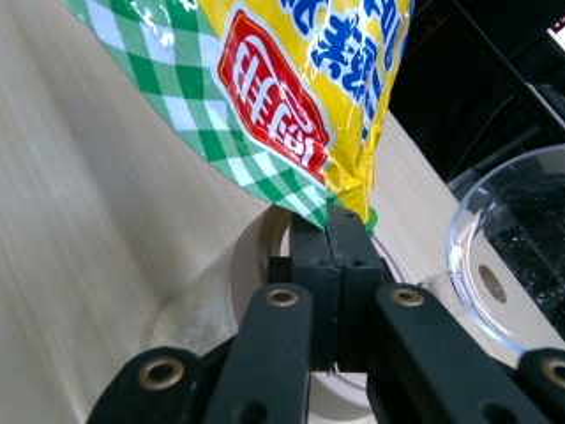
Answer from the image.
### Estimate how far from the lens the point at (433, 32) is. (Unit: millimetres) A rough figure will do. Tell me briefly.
That's 1814 millimetres.

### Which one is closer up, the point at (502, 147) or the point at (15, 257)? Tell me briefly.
That's the point at (15, 257).

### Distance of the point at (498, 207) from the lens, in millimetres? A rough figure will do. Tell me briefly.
155 millimetres from the camera.

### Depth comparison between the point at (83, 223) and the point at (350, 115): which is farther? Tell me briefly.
The point at (83, 223) is deeper.

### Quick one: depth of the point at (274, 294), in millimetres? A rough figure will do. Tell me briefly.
73 millimetres from the camera.

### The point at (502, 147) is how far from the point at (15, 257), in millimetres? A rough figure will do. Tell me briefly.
I get 1709 millimetres.

